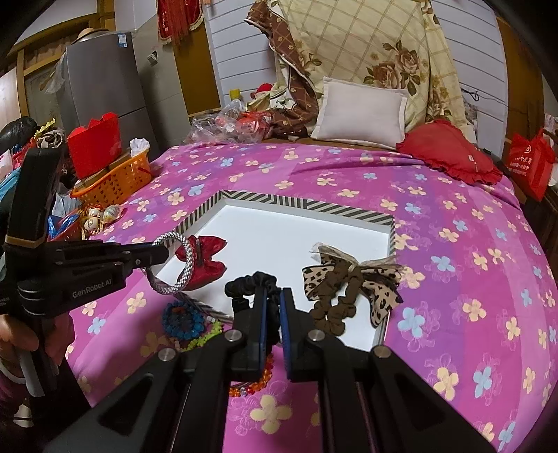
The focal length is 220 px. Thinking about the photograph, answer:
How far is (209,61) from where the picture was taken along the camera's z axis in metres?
0.99

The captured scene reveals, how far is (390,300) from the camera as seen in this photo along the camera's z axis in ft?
0.59

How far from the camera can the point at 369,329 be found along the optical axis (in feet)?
0.65

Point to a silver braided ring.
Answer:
(184,265)

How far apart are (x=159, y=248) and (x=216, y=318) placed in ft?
0.34

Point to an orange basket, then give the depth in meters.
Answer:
(114, 181), 0.538 meters

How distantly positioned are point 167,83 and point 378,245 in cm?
183.4

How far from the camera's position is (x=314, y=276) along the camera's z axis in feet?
0.86

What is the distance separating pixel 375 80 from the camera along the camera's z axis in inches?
27.79

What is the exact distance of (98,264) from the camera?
116mm

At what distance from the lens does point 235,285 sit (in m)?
0.14

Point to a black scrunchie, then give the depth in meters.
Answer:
(247, 281), 0.137 meters

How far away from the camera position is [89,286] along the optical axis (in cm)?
9.5

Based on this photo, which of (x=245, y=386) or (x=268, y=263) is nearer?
(x=245, y=386)

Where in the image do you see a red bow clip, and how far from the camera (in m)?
(205, 260), 0.303 m

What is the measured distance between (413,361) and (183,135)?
6.079 ft

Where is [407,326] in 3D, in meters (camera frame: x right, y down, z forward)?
(0.156, 0.099, 0.190)

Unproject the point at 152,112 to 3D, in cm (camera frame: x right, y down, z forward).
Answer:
(-103.6, -112.4, 145.2)

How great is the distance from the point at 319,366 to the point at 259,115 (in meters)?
1.09

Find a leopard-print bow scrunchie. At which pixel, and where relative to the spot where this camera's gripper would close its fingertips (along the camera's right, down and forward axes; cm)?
(349, 278), offset (8.8, 0.8, 9.3)

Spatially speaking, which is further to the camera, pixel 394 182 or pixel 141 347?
pixel 394 182
